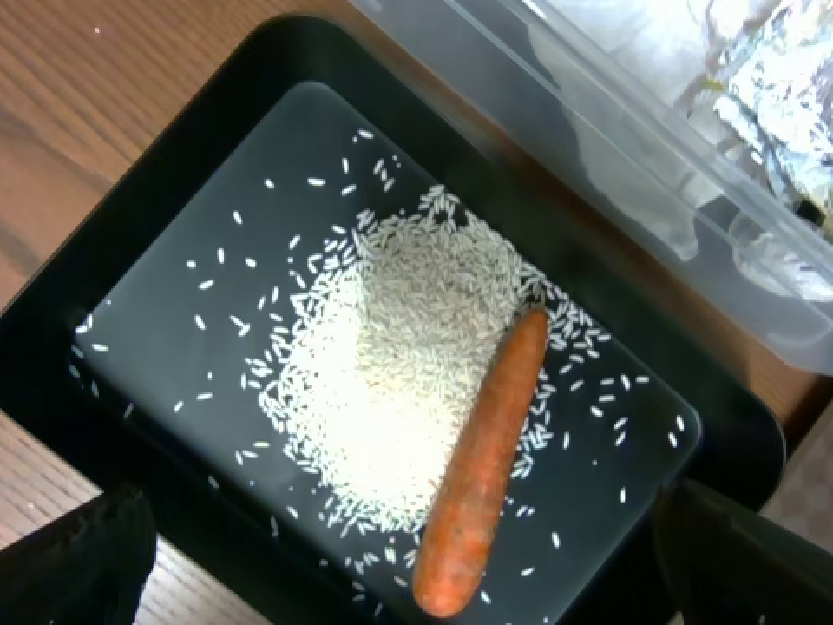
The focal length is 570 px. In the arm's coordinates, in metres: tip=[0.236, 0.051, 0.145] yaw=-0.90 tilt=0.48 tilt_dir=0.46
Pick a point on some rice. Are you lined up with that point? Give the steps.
Rice: pixel (396, 375)
Going straight down, the gripper lands at: (360, 394)
Offset right in the picture ≈ 0.017 m
Offset up in the picture ≈ 0.008 m
Picture right, in the arm's axes = (cos(yaw), sin(yaw)) = (cos(-0.90), sin(-0.90)) = (0.622, -0.783)
Picture up, in the arm's axes = (-sin(yaw), cos(yaw)) = (0.783, 0.622)
Move = offset right * picture right + offset up * picture up = 0.017 * (0.622, -0.783) + 0.008 * (0.783, 0.622) = (0.017, -0.008) m
Goal = tip + move = (0.236, 0.051) + (0.017, -0.008) = (0.253, 0.043) m
Length of the move = sqrt(0.017^2 + (-0.008)^2) = 0.019 m
Lined up (within 0.02 m)? 0.019 < 0.02, so yes
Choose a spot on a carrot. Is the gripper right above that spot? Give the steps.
Carrot: pixel (481, 467)
Going straight down, the gripper lands at: (360, 394)
Offset right in the picture ≈ 0.049 m
Offset up in the picture ≈ -0.027 m
Picture right, in the arm's axes = (cos(yaw), sin(yaw)) = (cos(-0.90), sin(-0.90)) = (0.622, -0.783)
Picture up, in the arm's axes = (-sin(yaw), cos(yaw)) = (0.783, 0.622)
Move = offset right * picture right + offset up * picture up = 0.049 * (0.622, -0.783) + (-0.027) * (0.783, 0.622) = (0.009, -0.055) m
Goal = tip + move = (0.236, 0.051) + (0.009, -0.055) = (0.245, -0.004) m
Length of the move = sqrt(0.009^2 + (-0.055)^2) = 0.056 m
Lined up (within 0.02 m)? 0.056 >= 0.02, so no
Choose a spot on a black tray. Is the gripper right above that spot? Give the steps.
Black tray: pixel (47, 330)
Going straight down, the gripper lands at: (360, 394)
Offset right in the picture ≈ -0.126 m
Offset up in the picture ≈ 0.027 m
Picture right, in the arm's axes = (cos(yaw), sin(yaw)) = (cos(-0.90), sin(-0.90)) = (0.622, -0.783)
Picture up, in the arm's axes = (-sin(yaw), cos(yaw)) = (0.783, 0.622)
Move = offset right * picture right + offset up * picture up = -0.126 * (0.622, -0.783) + 0.027 * (0.783, 0.622) = (-0.057, 0.115) m
Goal = tip + move = (0.236, 0.051) + (-0.057, 0.115) = (0.179, 0.166) m
Length of the move = sqrt((-0.057)^2 + 0.115^2) = 0.128 m
Lined up (within 0.02 m)? 0.128 >= 0.02, so no
